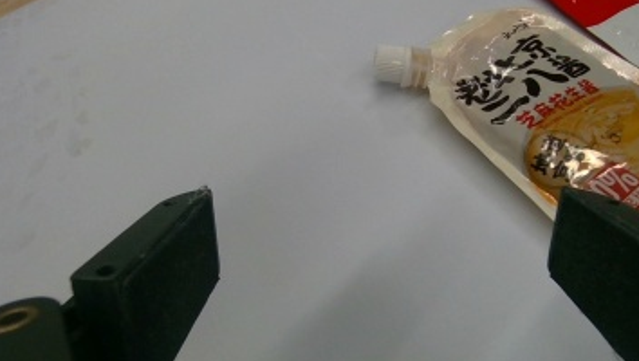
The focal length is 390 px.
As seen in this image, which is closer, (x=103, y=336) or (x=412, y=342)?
(x=103, y=336)

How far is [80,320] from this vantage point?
6.5 centimetres

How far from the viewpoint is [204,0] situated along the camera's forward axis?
277mm

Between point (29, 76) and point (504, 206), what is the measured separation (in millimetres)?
292

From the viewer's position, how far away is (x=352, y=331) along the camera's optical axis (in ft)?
0.459

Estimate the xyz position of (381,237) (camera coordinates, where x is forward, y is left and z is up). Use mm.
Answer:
(158, -25, -23)

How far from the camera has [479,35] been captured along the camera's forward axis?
0.657ft

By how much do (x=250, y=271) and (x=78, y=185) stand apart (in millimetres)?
108

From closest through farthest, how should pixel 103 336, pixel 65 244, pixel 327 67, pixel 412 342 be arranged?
pixel 103 336, pixel 412 342, pixel 65 244, pixel 327 67

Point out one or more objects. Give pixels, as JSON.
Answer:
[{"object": "clear spouted sauce pouch", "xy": [580, 121]}]

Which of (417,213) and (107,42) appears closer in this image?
(417,213)

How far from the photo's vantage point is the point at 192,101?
0.727ft

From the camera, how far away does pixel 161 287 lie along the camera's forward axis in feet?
0.243

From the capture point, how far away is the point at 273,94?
21.4 cm

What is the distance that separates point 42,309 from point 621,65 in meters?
0.224

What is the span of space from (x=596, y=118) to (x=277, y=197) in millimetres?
137

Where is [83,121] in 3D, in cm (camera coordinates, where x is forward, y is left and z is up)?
(22.9, 13.3, 3.3)

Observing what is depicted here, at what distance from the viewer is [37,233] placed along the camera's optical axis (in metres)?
0.191
